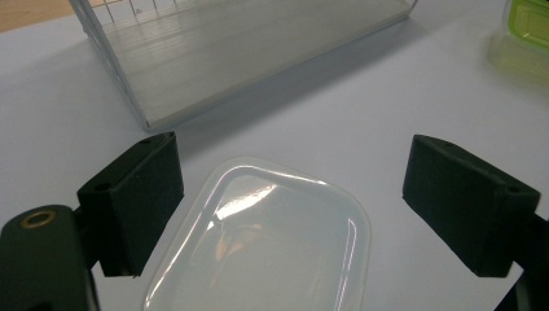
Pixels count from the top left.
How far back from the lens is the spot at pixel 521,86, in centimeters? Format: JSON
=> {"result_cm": 36.3}
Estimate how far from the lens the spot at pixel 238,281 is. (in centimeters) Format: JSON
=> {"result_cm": 21.2}
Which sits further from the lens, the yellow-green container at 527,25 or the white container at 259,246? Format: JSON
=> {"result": "yellow-green container"}
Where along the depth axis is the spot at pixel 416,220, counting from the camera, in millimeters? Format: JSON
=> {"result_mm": 254}
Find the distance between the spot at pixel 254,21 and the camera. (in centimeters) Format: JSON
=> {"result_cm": 34.5}
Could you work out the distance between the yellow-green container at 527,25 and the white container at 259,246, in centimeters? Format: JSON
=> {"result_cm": 44.9}
